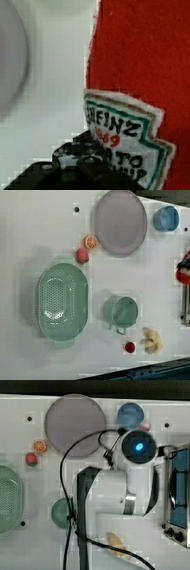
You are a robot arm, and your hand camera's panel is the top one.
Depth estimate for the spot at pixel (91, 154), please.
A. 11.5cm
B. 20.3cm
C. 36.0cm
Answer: A
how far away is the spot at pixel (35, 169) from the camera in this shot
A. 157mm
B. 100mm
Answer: B
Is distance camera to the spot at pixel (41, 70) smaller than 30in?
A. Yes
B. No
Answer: A
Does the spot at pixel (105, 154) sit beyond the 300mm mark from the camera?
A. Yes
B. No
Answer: B
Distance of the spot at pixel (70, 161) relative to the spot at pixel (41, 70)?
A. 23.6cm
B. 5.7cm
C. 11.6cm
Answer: A
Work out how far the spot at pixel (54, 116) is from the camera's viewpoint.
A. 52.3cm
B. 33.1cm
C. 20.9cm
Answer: B
